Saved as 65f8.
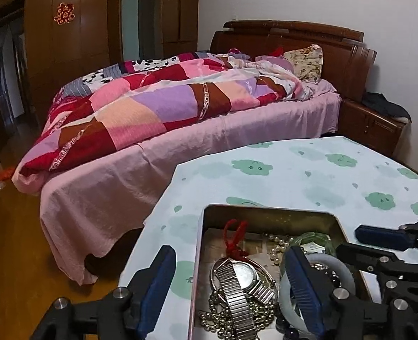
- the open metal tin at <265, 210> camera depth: 0.22 m
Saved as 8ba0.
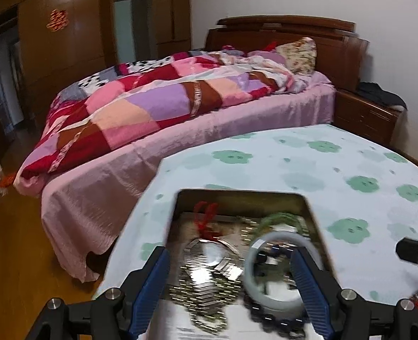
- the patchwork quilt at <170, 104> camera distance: 0.87 m
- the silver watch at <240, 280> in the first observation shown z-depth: 0.18 m
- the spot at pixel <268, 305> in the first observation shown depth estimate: 0.16 m
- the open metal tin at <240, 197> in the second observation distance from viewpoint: 0.24 m
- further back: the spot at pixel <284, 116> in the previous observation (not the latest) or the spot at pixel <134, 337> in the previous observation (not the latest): the spot at pixel <284, 116> in the previous observation (not the latest)
